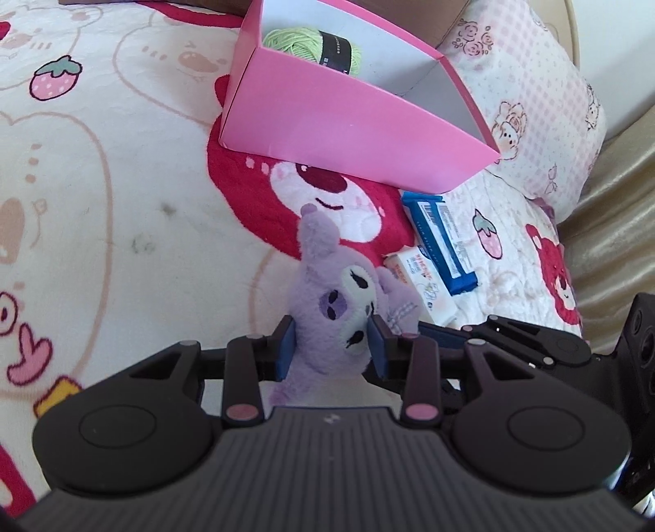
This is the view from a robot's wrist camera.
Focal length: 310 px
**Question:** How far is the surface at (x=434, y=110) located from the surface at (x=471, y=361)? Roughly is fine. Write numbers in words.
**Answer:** Four hundred three millimetres.

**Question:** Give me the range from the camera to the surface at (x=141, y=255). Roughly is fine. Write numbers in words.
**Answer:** One hundred sixty-nine millimetres.

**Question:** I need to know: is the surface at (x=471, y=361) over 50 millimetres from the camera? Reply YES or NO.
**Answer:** YES.

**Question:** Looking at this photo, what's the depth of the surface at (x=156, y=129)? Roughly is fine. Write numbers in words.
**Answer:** Two hundred thirteen millimetres.

